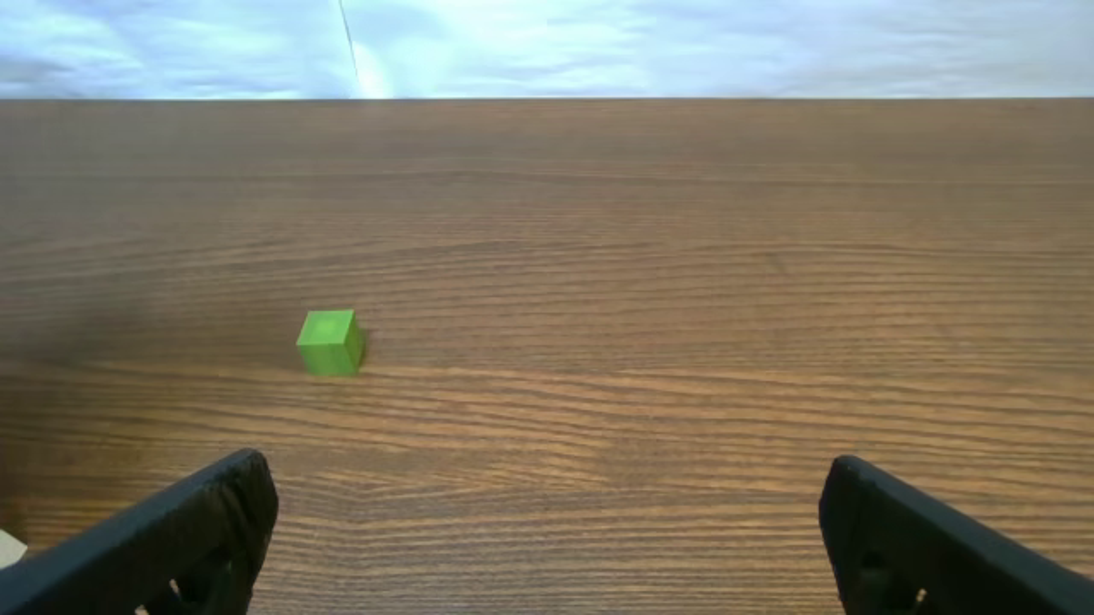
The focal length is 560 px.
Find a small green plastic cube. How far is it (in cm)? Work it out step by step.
Location: (329, 342)
Endpoints: (298, 342), (363, 342)
Span in pixels = 363 - 298 = 65 px
True span ~ 3.5 cm
Distance = focal length * true span / span in pixels = 560 * 3.5 / 65 = 30.2 cm
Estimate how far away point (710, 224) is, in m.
0.42
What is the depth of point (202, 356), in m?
0.33
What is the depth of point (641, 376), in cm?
31.4
